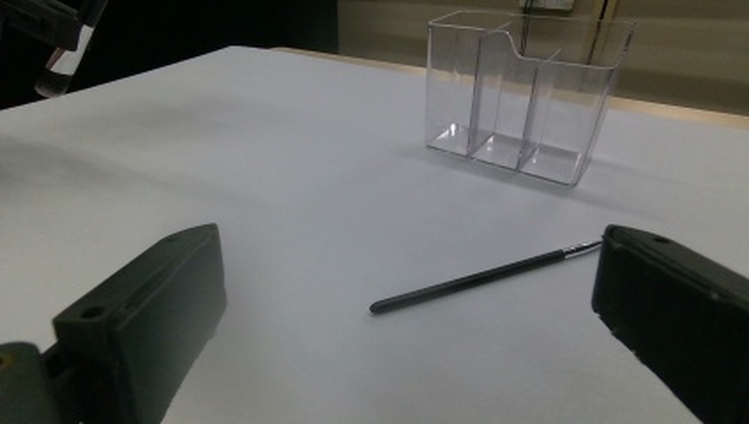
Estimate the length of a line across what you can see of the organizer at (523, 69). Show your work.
Actual span ≈ 12.3 cm
Opposite edges: (428, 91), (604, 104)
Span in pixels = √((604 - 428)² + (104 - 91)²) = 176 px
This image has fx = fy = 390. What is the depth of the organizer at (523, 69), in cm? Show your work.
Distance from the camera = focal length · actual span / span in pixels = 390 · 12.3 / 176 = 27.3 cm
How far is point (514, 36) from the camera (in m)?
0.300
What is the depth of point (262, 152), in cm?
34.1
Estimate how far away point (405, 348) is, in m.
0.178
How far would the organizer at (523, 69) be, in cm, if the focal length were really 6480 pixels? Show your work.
Distance from the camera = focal length · actual span / span in pixels = 6480 · 12.3 / 176 = 452.9 cm
